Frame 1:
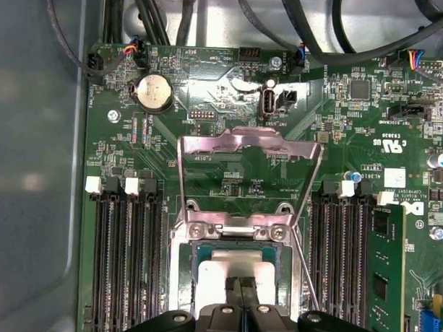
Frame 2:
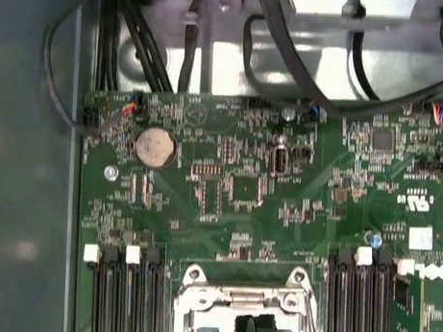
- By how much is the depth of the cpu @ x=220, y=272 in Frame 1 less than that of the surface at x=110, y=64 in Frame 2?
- 2.5 inches
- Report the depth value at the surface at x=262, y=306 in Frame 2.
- 7.8 inches
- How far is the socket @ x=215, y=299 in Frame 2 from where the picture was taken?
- 7.8 inches
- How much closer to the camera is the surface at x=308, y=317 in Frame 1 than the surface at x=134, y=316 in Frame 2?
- 3.9 inches
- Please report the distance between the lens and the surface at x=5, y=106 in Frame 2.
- 5.5 inches
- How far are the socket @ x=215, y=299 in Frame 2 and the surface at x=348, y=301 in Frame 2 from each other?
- 2.8 inches
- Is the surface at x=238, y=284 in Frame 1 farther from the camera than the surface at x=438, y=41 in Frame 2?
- no
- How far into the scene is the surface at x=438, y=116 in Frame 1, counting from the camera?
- 6.8 inches
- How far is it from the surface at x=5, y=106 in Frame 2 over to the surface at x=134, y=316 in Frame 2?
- 4.8 inches
